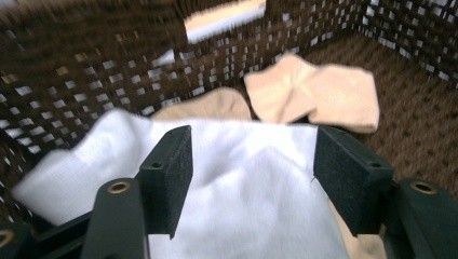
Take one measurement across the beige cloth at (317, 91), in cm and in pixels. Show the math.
Actual span: about 11.8 cm
Opposite edges: (246, 83), (376, 98)
Span in pixels = sqrt((376 - 246)^2 + (98 - 83)^2) = 131 px
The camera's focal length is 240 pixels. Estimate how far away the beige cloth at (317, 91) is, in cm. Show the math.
Distance = focal length * actual span / span in pixels = 240 * 11.8 / 131 = 21.6 cm
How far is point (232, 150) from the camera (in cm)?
18.0
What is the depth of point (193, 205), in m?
0.149
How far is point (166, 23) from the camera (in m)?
0.164
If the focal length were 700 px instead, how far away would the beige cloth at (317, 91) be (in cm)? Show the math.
Distance = focal length * actual span / span in pixels = 700 * 11.8 / 131 = 63.1 cm
